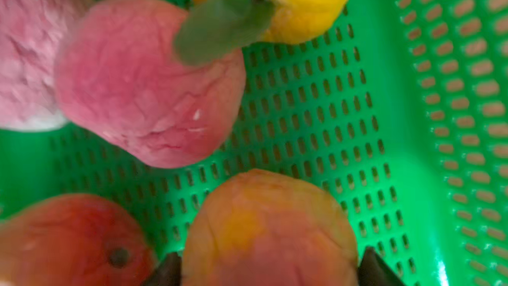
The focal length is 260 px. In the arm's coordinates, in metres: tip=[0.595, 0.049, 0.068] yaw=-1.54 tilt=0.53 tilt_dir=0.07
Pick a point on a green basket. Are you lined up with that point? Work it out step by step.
Green basket: pixel (461, 110)
Going straight down, the gripper lands at: (274, 265)
Offset right in the picture ≈ 0.082 m
Offset up in the picture ≈ 0.056 m
Picture right, in the arm's axes = (cos(yaw), sin(yaw)) = (cos(-1.54), sin(-1.54)) = (0.031, -1.000)
Picture up, in the arm's axes = (-sin(yaw), cos(yaw)) = (1.000, 0.031)
Move = offset right × picture right + offset up × picture up = 0.082 × (0.031, -1.000) + 0.056 × (1.000, 0.031) = (0.059, -0.080) m
Target = tip + move = (0.595, 0.049) + (0.059, -0.080) = (0.654, -0.031) m
Distance to move = √(0.059² + (-0.080)²) = 0.099 m
Lined up (within 0.02 m)? 0.099 ≥ 0.02, so no
